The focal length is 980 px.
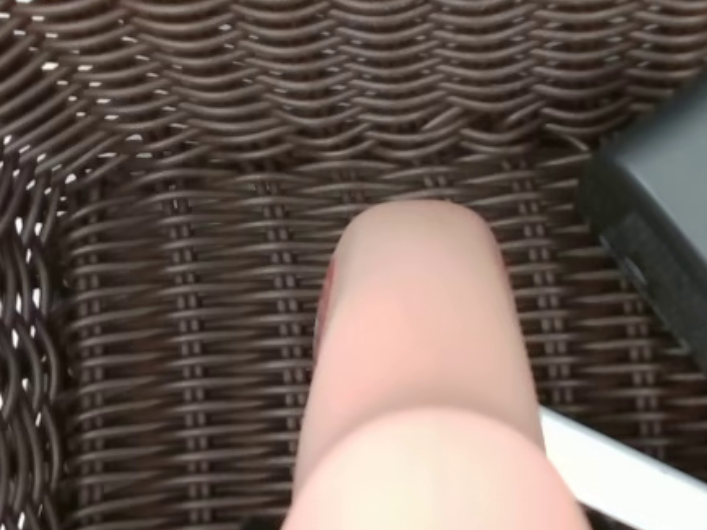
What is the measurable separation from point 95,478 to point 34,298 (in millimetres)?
43

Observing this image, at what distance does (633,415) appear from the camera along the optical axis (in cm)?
22.6

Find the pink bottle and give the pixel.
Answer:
[421, 462]

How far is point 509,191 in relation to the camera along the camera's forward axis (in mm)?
236

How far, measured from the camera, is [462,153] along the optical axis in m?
0.235

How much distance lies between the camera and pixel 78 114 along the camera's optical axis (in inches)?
8.66

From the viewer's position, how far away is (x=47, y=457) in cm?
22.4

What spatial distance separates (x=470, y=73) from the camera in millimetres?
214

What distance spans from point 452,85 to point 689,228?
6.8cm

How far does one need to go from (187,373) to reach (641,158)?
11.4cm

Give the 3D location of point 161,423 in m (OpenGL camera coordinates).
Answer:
(-0.044, -0.036, -0.228)

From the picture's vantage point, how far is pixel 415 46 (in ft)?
0.670

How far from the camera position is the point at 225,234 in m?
0.235

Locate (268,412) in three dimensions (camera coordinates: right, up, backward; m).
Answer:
(-0.020, -0.034, -0.228)

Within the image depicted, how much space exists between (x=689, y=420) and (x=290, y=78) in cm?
11.9
